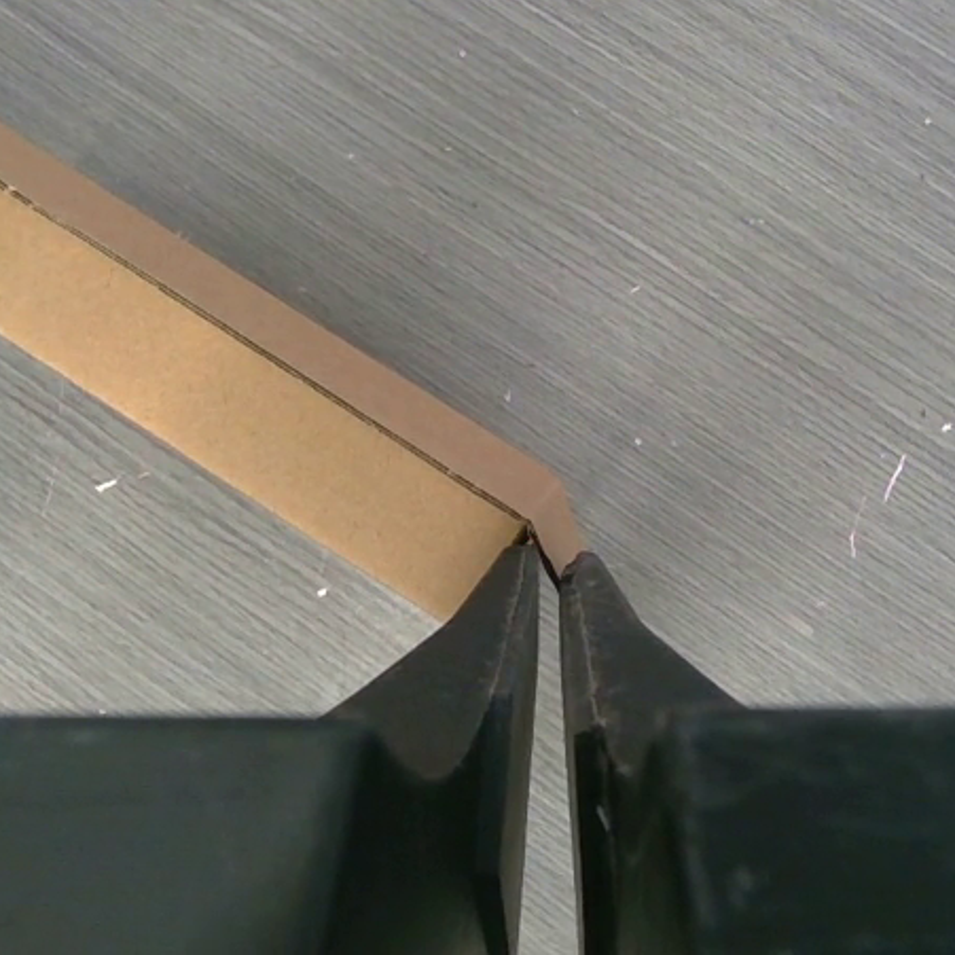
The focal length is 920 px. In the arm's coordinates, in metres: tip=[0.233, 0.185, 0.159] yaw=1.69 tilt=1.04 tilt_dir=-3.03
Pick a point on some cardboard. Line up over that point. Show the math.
Cardboard: at (377, 469)
Where the gripper would land: (543, 592)
Error right in the image ≈ -0.030 m
Error up in the image ≈ 0.019 m
Image right, in the arm's axes = (cos(yaw), sin(yaw)) = (cos(1.69), sin(1.69)) = (-0.119, 0.993)
Image up, in the arm's axes = (-sin(yaw), cos(yaw)) = (-0.993, -0.119)
Move = error right × image right + error up × image up = -0.030 × (-0.119, 0.993) + 0.019 × (-0.993, -0.119) = (-0.015, -0.032) m
New position = tip + move = (0.233, 0.185) + (-0.015, -0.032) = (0.218, 0.153) m
Distance to move = √((-0.015)² + (-0.032)²) = 0.035 m
Lined up already (within 0.02 m)? 0.035 ≥ 0.02, so no
